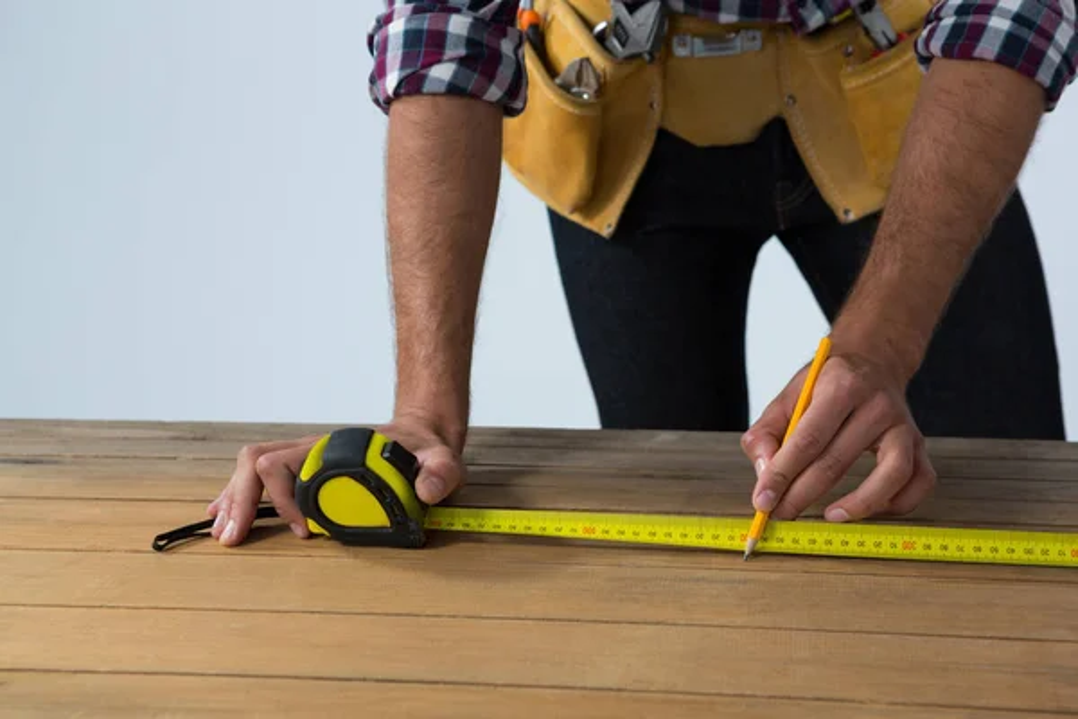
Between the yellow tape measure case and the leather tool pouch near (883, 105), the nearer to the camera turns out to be the yellow tape measure case.
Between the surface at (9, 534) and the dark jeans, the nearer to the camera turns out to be the surface at (9, 534).
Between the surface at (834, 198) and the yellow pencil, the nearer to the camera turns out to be the yellow pencil.
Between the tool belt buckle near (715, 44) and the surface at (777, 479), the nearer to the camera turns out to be the surface at (777, 479).
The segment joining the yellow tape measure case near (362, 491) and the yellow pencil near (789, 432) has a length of 1ft.
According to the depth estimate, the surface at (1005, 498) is 5ft from the camera.
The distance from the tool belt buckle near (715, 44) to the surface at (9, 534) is 2ft.
